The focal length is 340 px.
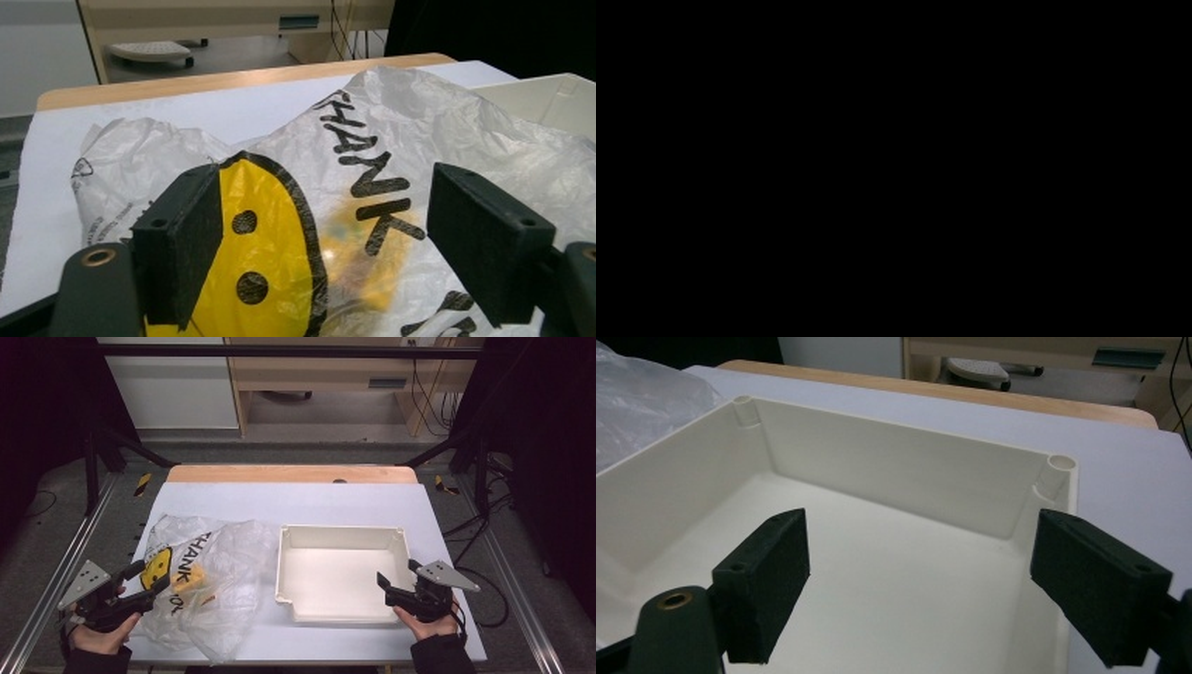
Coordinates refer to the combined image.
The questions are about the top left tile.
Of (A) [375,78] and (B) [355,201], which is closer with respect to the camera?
(B) [355,201]

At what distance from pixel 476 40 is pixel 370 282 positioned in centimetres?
139.4

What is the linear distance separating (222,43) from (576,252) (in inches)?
90.44

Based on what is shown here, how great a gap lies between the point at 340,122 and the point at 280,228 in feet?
0.233

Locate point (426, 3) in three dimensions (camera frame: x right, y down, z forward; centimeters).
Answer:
(52.1, -67.0, 136.0)

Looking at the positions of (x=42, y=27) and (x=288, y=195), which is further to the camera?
(x=42, y=27)

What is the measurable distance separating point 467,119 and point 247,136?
0.876 ft

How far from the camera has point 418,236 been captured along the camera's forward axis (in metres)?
0.139

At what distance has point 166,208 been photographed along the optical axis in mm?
73

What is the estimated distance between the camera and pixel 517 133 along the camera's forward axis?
171 mm

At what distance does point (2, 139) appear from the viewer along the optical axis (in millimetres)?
1220

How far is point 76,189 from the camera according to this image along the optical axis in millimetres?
213

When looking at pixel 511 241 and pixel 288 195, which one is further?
pixel 288 195

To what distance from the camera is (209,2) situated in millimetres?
1339

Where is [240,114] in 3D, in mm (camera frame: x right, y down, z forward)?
(-74, -69, 431)

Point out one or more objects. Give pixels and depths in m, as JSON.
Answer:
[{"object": "bag", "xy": [366, 252], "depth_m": 0.133}]

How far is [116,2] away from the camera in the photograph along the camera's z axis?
1.199 meters

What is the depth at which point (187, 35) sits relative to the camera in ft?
4.541
